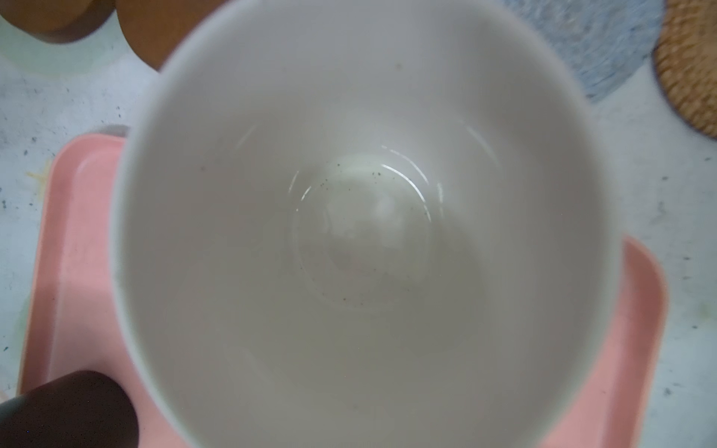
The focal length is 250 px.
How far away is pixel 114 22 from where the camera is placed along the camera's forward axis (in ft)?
0.58

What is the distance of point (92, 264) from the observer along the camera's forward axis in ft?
0.59

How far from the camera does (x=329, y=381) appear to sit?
0.08 m

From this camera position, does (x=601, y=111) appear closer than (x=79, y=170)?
Yes

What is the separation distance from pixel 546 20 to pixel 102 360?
1.162 ft

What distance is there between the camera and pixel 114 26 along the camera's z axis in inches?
6.99

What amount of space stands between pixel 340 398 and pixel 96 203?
218 millimetres

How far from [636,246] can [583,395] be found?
0.09 metres

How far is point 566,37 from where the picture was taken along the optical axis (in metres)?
0.14

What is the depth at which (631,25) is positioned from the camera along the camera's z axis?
13.8cm

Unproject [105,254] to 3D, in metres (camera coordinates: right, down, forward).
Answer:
(-0.175, 0.013, 0.178)

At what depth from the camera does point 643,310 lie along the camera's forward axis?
0.14 metres

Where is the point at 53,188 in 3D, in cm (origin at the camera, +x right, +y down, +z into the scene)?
(-20.8, -3.0, 17.5)

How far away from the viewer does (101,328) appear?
0.592 ft

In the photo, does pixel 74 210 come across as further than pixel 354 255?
Yes

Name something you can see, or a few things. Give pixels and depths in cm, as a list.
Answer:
- pale mug (361, 233): 11.8 cm

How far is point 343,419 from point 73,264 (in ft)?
0.76

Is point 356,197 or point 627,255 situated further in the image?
point 627,255
